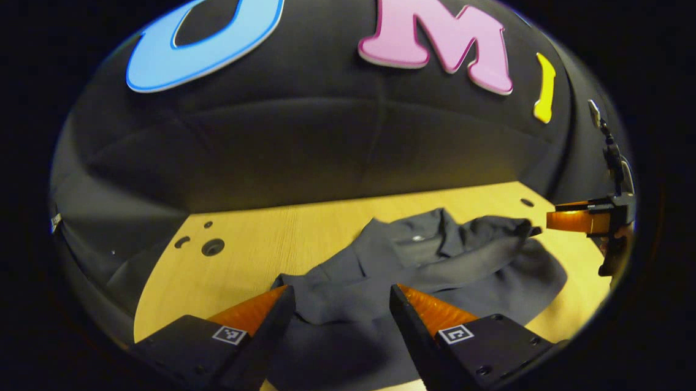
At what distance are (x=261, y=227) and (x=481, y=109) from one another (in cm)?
54.3

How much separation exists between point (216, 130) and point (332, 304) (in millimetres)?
339

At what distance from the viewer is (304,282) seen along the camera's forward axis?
0.799 feet

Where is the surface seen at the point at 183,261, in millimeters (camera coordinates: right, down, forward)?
(-325, 147, 265)

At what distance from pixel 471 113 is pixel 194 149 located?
531 mm

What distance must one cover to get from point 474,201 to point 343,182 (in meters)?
0.349

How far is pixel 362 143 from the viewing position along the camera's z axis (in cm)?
33.6

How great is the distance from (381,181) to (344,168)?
8.9 cm

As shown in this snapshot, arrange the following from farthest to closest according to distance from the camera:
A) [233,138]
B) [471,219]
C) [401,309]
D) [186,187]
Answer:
[471,219]
[186,187]
[233,138]
[401,309]

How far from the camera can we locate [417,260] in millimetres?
288

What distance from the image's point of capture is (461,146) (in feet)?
1.223

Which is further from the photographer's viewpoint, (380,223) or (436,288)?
(380,223)

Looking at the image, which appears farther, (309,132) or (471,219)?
(471,219)

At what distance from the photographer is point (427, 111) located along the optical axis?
302 millimetres

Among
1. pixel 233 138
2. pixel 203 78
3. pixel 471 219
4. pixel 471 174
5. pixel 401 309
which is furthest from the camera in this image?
pixel 471 174

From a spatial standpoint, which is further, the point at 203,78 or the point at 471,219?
the point at 471,219

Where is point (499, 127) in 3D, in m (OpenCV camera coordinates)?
(0.365, -0.189, 0.339)

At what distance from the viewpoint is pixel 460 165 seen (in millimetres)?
417

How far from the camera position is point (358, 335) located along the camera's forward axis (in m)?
0.169

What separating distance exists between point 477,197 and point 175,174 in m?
0.734

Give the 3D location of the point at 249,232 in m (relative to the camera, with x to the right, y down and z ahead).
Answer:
(-0.201, 0.085, 0.357)

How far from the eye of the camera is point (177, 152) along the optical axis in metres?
0.248

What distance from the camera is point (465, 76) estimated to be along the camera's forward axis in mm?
248
